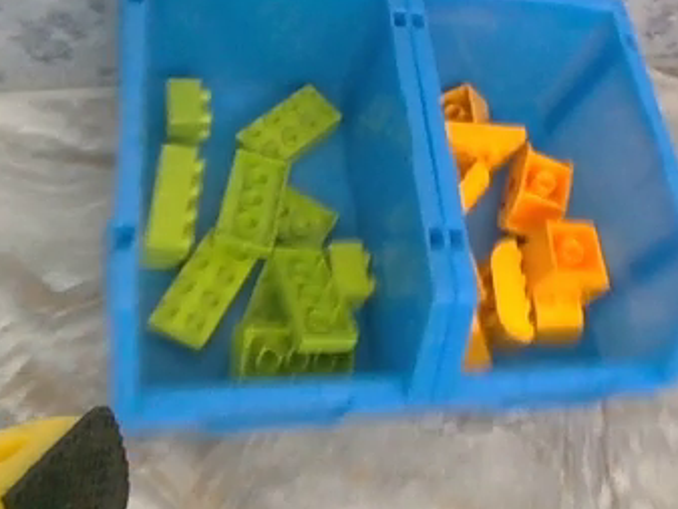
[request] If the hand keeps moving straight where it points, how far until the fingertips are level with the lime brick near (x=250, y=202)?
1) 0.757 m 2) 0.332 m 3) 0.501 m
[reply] 2
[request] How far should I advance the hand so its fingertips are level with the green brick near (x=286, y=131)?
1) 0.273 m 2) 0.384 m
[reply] 2
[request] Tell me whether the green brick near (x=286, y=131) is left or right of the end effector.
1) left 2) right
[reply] 1
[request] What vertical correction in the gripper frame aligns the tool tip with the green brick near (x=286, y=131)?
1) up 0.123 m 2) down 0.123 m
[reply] 2
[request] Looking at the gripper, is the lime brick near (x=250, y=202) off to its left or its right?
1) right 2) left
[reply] 2
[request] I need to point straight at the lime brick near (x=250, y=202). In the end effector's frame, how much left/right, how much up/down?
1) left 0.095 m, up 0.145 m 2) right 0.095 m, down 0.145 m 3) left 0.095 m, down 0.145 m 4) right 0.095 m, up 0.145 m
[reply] 3
